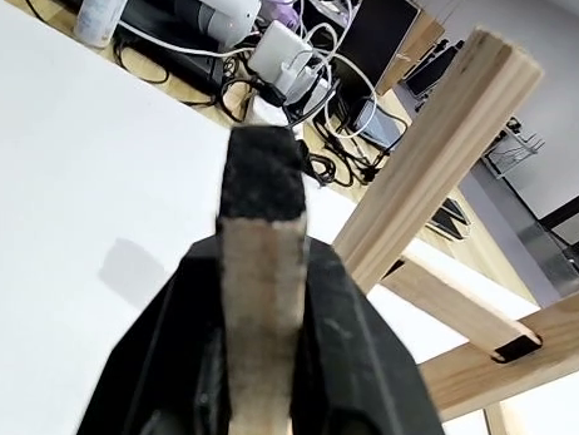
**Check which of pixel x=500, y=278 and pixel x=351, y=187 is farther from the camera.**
Pixel x=500, y=278 is farther.

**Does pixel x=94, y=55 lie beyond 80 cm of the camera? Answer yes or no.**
No

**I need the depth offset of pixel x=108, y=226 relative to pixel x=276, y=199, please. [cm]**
The gap is 20.5 cm.

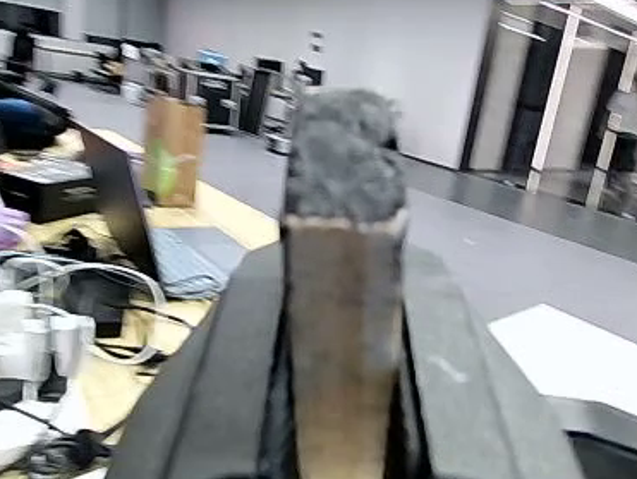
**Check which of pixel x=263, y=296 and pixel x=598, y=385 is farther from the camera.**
Pixel x=598, y=385 is farther.

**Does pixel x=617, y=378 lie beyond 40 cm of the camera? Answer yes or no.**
Yes

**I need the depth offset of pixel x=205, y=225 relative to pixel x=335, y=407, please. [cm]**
The gap is 123.1 cm.

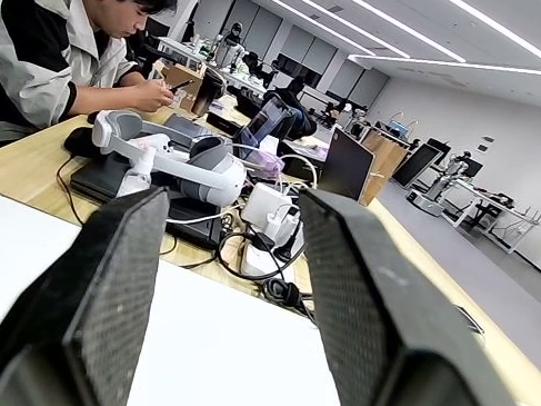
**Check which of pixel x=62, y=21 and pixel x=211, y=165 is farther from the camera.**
Pixel x=62, y=21 is farther.

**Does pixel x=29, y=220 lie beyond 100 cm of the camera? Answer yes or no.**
No

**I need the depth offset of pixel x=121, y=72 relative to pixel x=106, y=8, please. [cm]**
The gap is 28.4 cm.

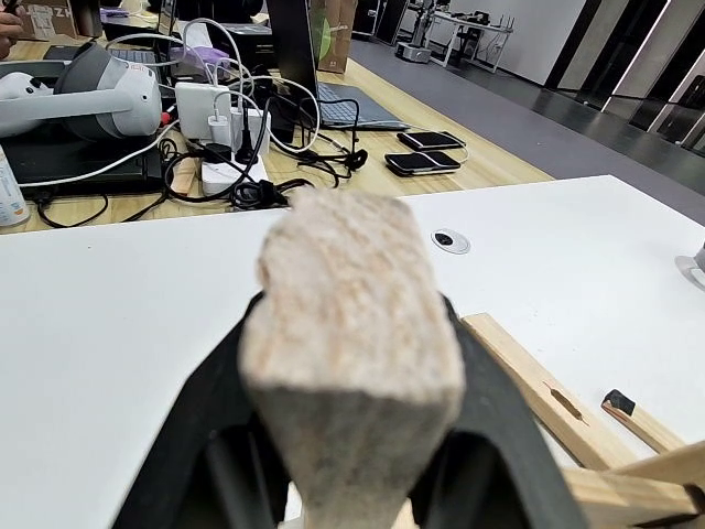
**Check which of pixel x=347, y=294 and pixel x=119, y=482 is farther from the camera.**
Pixel x=119, y=482 is farther.

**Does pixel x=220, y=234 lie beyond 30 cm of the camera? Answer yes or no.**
Yes

